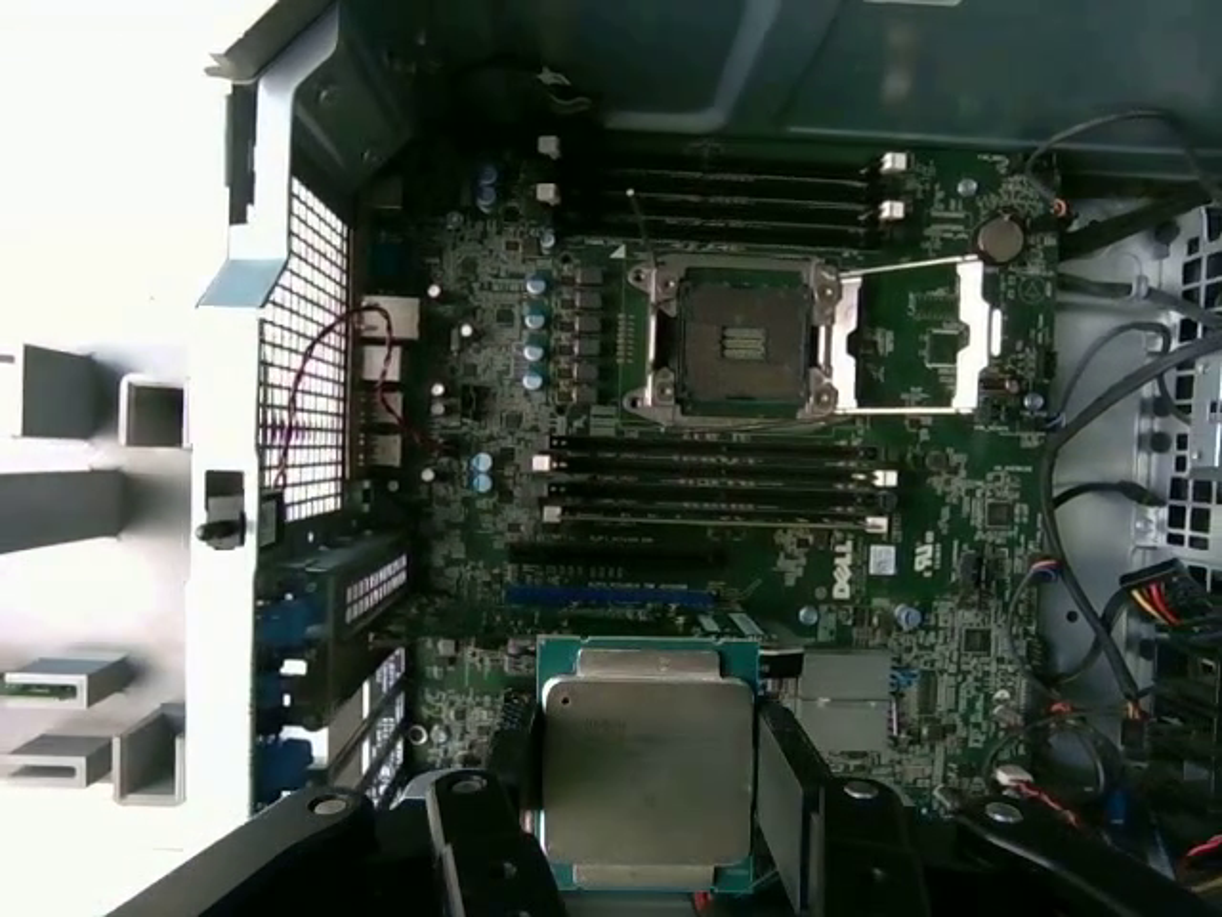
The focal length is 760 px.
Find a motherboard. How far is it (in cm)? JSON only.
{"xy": [718, 390], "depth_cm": 33.6}
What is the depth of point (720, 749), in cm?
15.1
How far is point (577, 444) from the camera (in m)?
0.333
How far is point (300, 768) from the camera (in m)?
0.223
